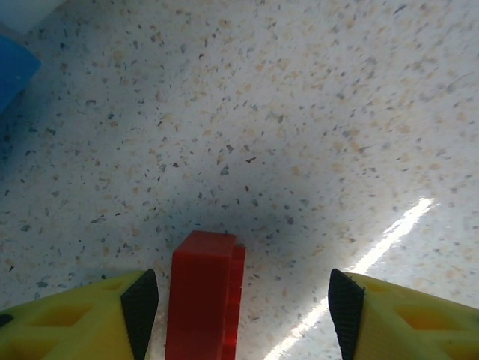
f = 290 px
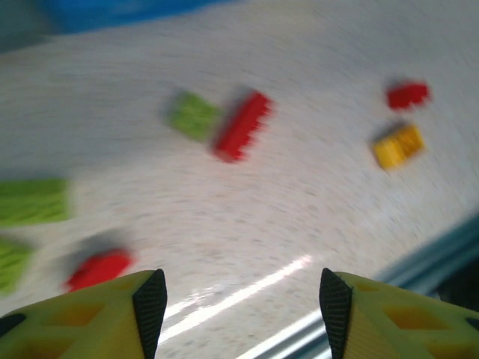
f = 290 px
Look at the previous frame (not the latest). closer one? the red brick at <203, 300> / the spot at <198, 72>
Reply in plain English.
The red brick at <203, 300> is closest.
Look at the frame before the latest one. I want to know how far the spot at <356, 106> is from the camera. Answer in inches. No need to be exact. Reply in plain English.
Looks like 5 inches.
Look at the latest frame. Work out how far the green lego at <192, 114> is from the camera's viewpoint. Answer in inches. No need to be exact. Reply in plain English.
Estimated at 10 inches.
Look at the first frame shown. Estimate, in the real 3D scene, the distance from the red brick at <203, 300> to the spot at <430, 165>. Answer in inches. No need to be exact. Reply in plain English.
It's about 4 inches.
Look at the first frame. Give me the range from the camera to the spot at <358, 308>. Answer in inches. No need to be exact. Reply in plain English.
The depth is 3 inches.
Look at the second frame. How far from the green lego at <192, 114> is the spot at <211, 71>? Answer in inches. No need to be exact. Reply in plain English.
Around 2 inches, point to point.
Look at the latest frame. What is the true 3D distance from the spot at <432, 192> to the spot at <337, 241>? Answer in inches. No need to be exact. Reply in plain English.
6 inches or so.
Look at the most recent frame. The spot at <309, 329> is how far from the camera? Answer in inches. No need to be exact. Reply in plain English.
Roughly 11 inches from the viewpoint.
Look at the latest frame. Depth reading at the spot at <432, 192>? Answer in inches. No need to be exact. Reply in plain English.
14 inches.
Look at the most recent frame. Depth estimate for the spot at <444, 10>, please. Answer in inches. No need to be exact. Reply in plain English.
Maybe 15 inches.
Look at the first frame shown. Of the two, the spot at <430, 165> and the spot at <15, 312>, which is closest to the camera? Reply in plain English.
Pretty sure it's the spot at <15, 312>.
